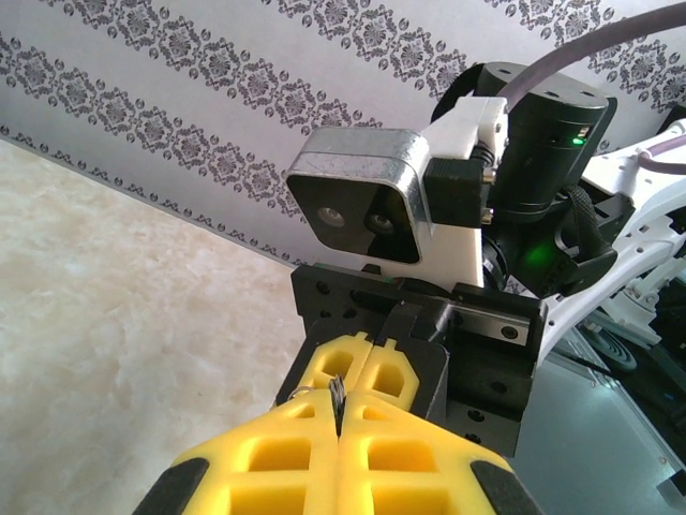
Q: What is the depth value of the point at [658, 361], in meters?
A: About 2.998 meters from the camera.
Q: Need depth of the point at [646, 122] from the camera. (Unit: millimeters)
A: 622 millimeters or so.
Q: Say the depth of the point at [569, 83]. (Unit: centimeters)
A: It's about 20.1 centimeters away.
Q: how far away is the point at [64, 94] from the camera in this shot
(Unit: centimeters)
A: I'd say 62.4 centimeters.
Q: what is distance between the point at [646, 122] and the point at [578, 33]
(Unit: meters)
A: Roughly 0.177 meters in a straight line.
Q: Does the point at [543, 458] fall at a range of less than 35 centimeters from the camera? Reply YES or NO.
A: NO.
